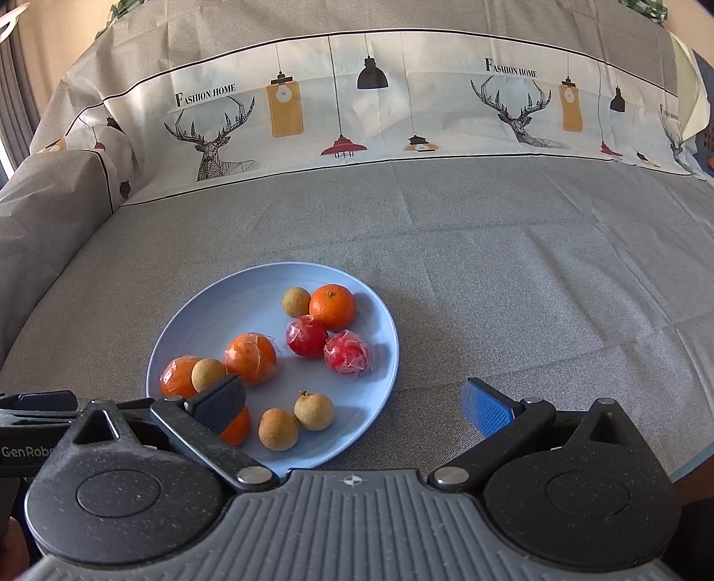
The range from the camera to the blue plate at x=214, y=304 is twenty-nine centimetres.
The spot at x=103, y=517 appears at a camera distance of four centimetres.
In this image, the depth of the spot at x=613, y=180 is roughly forty-five centimetres.
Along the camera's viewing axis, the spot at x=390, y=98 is fifty-four centimetres out.
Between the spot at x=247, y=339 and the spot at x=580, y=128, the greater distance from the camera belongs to the spot at x=580, y=128.
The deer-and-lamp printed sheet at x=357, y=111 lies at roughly fifty-six centimetres from the camera.
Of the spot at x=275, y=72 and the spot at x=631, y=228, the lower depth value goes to the spot at x=631, y=228.
